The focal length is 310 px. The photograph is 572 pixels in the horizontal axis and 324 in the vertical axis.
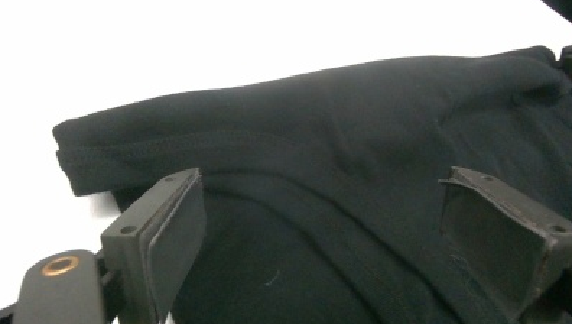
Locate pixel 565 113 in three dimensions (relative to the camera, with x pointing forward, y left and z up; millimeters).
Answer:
(279, -255, 44)

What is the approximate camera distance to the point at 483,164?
0.225 meters

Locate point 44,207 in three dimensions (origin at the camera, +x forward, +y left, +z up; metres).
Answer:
(0.125, 0.096, -0.018)

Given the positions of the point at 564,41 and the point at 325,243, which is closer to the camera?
the point at 325,243

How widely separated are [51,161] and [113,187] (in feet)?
0.081

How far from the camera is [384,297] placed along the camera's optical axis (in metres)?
0.146

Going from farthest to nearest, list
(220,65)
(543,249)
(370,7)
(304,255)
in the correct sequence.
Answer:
1. (370,7)
2. (220,65)
3. (304,255)
4. (543,249)

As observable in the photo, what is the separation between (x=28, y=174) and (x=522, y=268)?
171 mm

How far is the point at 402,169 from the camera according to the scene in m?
0.197

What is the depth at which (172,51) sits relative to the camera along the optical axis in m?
0.186

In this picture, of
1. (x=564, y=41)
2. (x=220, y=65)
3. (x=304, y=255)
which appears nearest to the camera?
(x=304, y=255)

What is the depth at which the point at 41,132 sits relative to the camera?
13.6 centimetres

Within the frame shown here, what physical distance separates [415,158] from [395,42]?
0.109m

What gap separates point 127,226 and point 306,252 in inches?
3.84

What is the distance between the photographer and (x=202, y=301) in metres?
0.120

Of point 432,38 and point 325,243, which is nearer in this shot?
point 325,243

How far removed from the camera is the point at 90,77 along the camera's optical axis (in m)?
0.162

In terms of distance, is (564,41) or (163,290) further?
(564,41)

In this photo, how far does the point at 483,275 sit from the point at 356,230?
87mm

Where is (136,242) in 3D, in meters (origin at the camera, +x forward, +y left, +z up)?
(0.064, 0.031, -0.016)

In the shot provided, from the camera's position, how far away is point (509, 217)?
72mm

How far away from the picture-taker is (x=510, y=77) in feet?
0.821

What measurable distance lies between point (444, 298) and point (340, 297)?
64 mm
